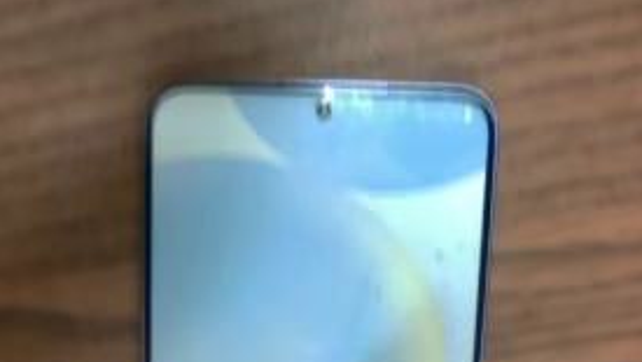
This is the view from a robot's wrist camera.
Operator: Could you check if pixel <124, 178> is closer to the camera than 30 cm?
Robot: Yes.
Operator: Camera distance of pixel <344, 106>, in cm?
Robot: 15.9 cm.
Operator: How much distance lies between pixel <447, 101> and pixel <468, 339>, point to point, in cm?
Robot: 5.3 cm.
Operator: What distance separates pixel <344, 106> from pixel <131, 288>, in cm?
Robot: 6.2 cm.
